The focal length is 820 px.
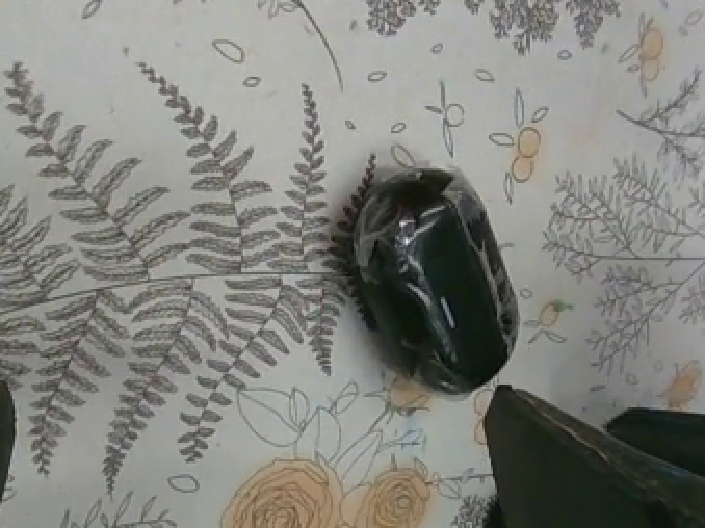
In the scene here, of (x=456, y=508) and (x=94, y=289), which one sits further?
(x=456, y=508)

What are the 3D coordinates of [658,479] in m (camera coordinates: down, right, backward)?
(0.026, 0.037, -0.103)

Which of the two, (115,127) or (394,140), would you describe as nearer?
(115,127)

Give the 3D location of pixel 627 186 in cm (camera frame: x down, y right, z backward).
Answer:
(-2.6, 9.1, -28.8)

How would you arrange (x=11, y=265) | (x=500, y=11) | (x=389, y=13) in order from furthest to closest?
(x=500, y=11) → (x=389, y=13) → (x=11, y=265)

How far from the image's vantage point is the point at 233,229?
202mm

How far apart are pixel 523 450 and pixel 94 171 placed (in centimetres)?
10.8

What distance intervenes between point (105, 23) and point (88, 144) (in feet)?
0.086

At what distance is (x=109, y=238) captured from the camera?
183 millimetres

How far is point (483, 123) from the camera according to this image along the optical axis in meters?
0.244

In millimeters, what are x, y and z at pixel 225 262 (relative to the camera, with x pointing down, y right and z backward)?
(0, -32, -202)

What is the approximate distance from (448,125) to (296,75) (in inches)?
2.06

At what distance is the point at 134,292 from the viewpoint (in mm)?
189

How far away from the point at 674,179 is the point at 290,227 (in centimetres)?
15.9

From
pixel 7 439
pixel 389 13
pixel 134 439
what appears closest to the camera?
pixel 7 439

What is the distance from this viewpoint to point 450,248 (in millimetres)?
212

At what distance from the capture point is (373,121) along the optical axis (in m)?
0.221

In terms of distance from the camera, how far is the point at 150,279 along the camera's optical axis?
0.627 feet

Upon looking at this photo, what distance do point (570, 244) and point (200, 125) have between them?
13.9 cm

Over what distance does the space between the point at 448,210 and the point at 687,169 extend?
0.136 metres

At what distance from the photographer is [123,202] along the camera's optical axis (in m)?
0.184

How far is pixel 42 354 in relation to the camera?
0.179 metres

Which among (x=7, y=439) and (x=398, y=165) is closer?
(x=7, y=439)
